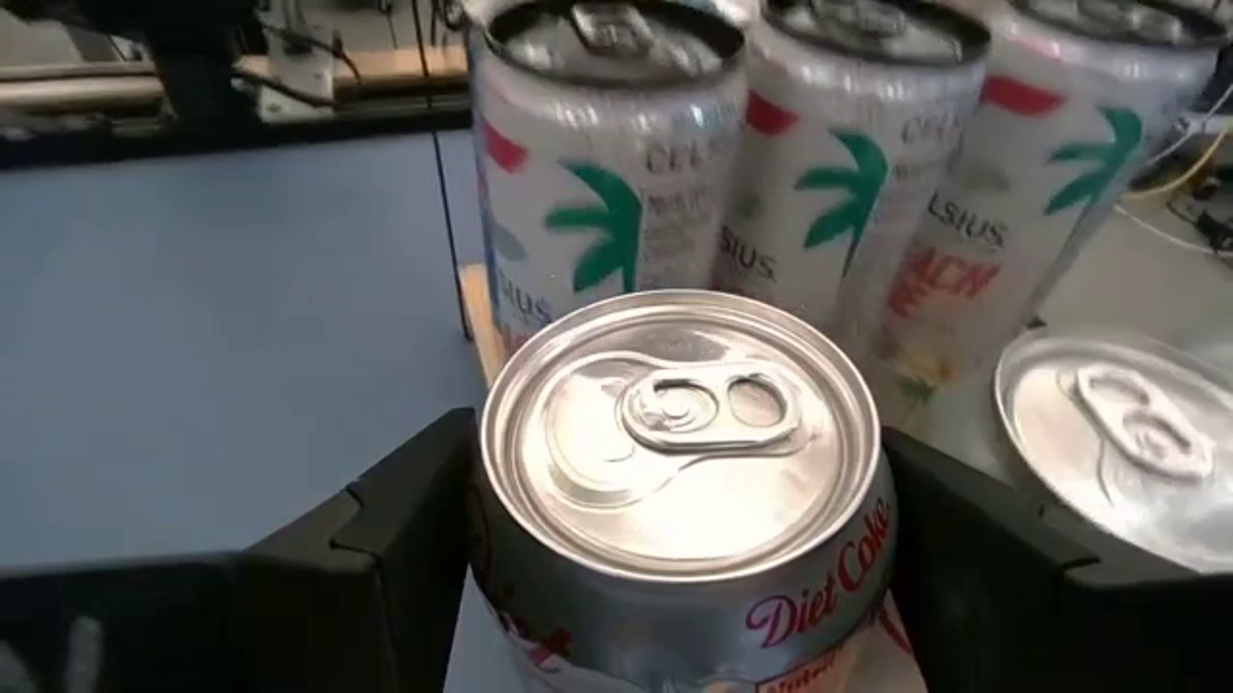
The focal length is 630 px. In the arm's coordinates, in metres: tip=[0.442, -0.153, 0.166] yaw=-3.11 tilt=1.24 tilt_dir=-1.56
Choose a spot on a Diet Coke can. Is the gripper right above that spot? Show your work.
Diet Coke can: at (679, 489)
Going straight down, the gripper lands at: (684, 455)
Gap right in the image: about -0.004 m
Gap up in the image: about -0.022 m
Image right, in the arm's axes = (cos(yaw), sin(yaw)) = (cos(-3.11), sin(-3.11)) = (-1.000, -0.032)
Image up, in the arm's axes = (-sin(yaw), cos(yaw)) = (0.032, -1.000)
Move = gap right * image right + gap up * image up = -0.004 * (-1.000, -0.032) + (-0.022) * (0.032, -1.000) = (0.003, 0.022) m
Goal = tip + move = (0.442, -0.153) + (0.003, 0.022) = (0.445, -0.131) m
Length of the move = sqrt(0.003^2 + 0.022^2) = 0.022 m
Lined up (within 0.02 m)? 0.022 >= 0.02, so no
